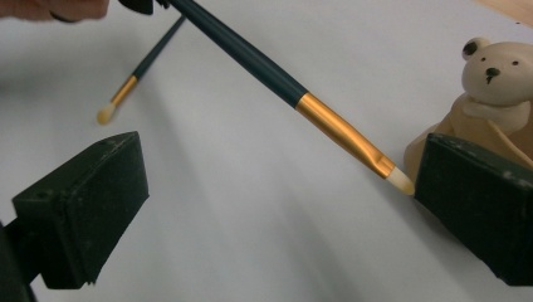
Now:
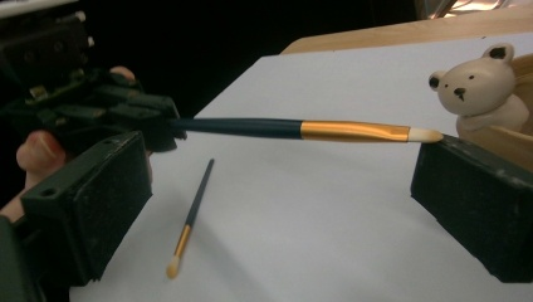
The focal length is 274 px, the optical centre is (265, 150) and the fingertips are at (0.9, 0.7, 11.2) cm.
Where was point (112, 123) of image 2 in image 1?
out of view
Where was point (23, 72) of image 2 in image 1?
out of view
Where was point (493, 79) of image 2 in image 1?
[530, 77]
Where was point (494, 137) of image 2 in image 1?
[483, 132]
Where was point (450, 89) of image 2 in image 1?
[485, 66]
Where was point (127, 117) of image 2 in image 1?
out of view
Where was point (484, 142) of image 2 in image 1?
[470, 133]
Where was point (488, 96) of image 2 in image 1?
[513, 91]
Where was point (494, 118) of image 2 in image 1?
[497, 115]
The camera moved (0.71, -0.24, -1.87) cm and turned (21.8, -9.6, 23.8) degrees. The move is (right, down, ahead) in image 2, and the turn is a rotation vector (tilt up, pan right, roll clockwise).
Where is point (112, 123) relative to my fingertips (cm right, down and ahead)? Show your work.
In image 1: out of view, so can't triangulate
Depth ≈ 15.6 cm
Right of the camera = (x - centre x) * depth / focal length = (112 - 265) * 15.6 / 274 = -8.7 cm
Down from the camera = (y - centre y) * depth / focal length = (123 - 150) * 15.6 / 274 = -1.5 cm
From the fingertips = (right, down, depth) - fingertips = (-8.7, -1.5, 15.6) - (0.9, 0.7, 11.2) = (-9.6, -2.2, 4.4) cm
If I closed now, would that point be between the fingertips? no
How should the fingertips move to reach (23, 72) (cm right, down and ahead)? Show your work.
In image 1: out of view, so can't triangulate
Depth ≈ 17.3 cm
Right of the camera = (x - centre x) * depth / focal length = (23 - 265) * 17.3 / 274 = -15.3 cm
Down from the camera = (y - centre y) * depth / focal length = (72 - 150) * 17.3 / 274 = -4.9 cm
From the fingertips = (right, down, depth) - fingertips = (-15.3, -4.9, 17.3) - (0.9, 0.7, 11.2) = (-16.2, -5.6, 6.1) cm
If I closed now, would that point be between the fingertips? no
